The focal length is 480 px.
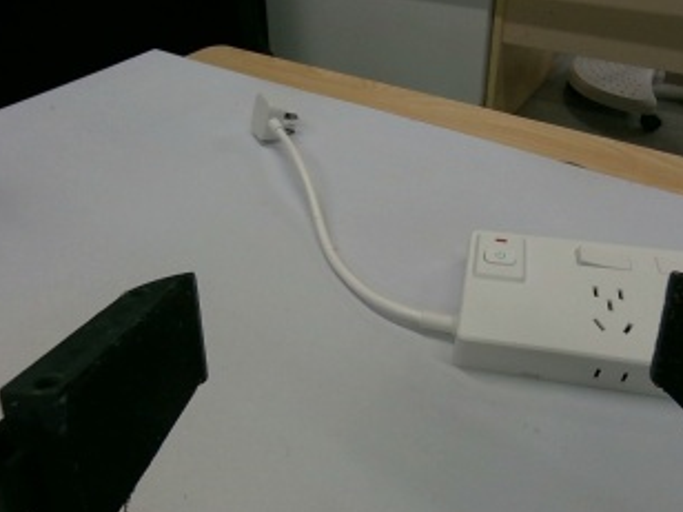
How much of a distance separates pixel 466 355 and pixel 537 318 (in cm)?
4.1

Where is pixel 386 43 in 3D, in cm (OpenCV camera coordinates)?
(15.4, -71.1, 160.0)

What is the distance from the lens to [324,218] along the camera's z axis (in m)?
0.36

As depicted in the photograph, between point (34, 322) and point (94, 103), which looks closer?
point (34, 322)

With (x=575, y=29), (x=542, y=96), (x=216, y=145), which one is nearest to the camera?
(x=216, y=145)

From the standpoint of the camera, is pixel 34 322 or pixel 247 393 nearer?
pixel 247 393

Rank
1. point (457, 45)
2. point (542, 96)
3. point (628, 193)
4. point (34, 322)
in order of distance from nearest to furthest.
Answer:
point (34, 322) → point (628, 193) → point (457, 45) → point (542, 96)

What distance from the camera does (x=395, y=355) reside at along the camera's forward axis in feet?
0.85

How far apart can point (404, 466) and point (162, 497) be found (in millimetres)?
107

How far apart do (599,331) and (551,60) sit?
1999 mm

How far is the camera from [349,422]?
234 millimetres

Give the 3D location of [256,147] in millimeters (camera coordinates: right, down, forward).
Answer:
(-76, -99, 446)

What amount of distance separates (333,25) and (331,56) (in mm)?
111

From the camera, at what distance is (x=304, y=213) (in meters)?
0.36

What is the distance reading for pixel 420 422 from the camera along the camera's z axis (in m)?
0.23

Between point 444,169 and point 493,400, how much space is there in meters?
0.21

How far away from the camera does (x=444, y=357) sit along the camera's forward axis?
255mm

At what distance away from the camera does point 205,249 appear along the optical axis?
344 millimetres

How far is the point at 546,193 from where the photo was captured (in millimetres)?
355

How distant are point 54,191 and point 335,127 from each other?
0.807ft

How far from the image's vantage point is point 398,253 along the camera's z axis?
1.053 feet

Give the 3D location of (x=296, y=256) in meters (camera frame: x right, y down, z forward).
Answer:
(-0.030, 0.000, 0.330)

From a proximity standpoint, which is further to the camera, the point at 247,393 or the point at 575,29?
the point at 575,29
